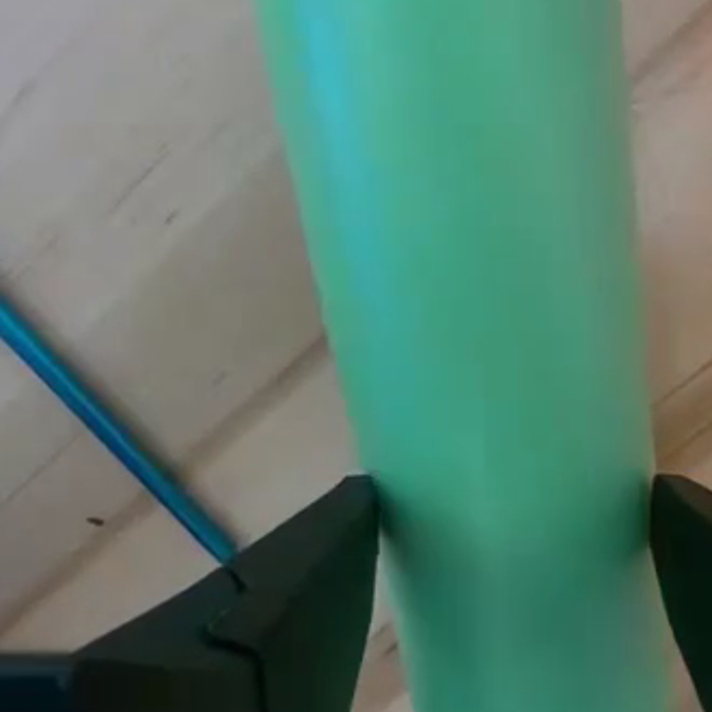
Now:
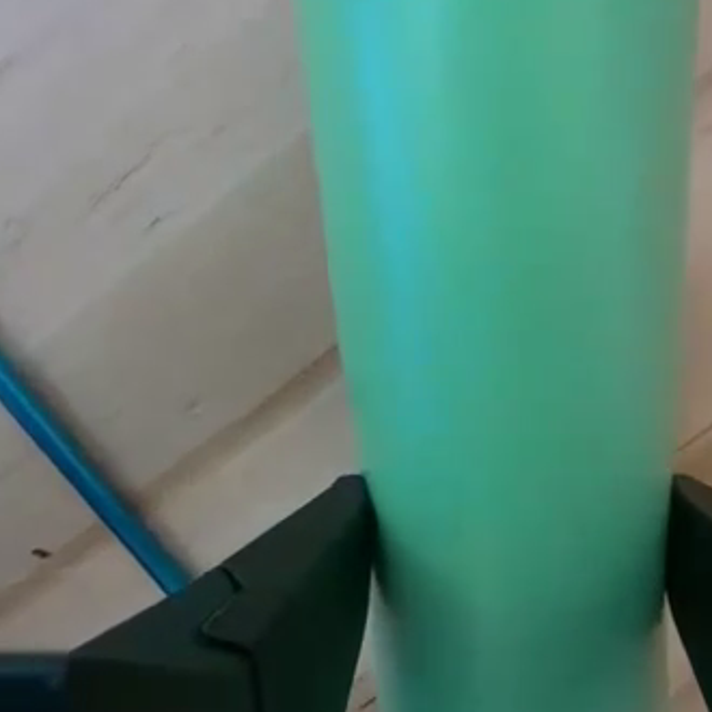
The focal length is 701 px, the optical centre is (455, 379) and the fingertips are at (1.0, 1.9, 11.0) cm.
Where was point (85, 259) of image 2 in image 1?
[111, 256]
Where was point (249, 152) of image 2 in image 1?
[244, 151]
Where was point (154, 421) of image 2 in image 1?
[185, 396]
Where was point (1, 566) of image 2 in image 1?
[60, 536]
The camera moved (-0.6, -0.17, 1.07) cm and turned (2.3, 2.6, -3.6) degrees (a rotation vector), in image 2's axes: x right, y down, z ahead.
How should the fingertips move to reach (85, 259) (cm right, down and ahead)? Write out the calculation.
Same point in image 1: (111, 256)
Lens distortion: small
Without the rotation = (111, 256) rotated by (-2.3, -2.6, 3.6) degrees = (81, 260)
Shift in x = 81 - 85 = -4 px, too small to triangulate
Estimated depth ~ 10.9 cm
Right of the camera = (x - centre x) * depth / focal length = (85 - 455) * 10.9 / 701 = -5.8 cm
Down from the camera = (y - centre y) * depth / focal length = (259 - 379) * 10.9 / 701 = -1.9 cm
Offset = (right, down, depth) - fingertips = (-5.8, -1.9, 10.9) - (1.0, 1.9, 11.0) = (-6.8, -3.8, -0.1) cm
Between the fingers? no
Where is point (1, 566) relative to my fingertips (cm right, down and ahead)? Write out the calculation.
Same point in image 1: (60, 536)
Lens distortion: small
Without the rotation = (60, 536) rotated by (-2.3, -2.6, 3.6) degrees = (3, 543)
Shift in y = 543 - 566 = -23 px
Pixels from centre = 543 - 379 = 164 px
Depth = (focal length * move down - pixels from centre * move ahead) / shift = (701 * (-0.17) - 164 * 1.07) / (-23) = (-119.17 - 175.48) / (-23) = -294.65 / (-23) = 12.8 cm
Right of the camera = (x - centre x) * depth / focal length = (1 - 455) * 12.8 / 701 = -8.3 cm
Down from the camera = (y - centre y) * depth / focal length = (566 - 379) * 12.8 / 701 = 3.4 cm
Offset = (right, down, depth) - fingertips = (-8.3, 3.4, 12.8) - (1.0, 1.9, 11.0) = (-9.3, 1.5, 1.8) cm
Between the fingers? no
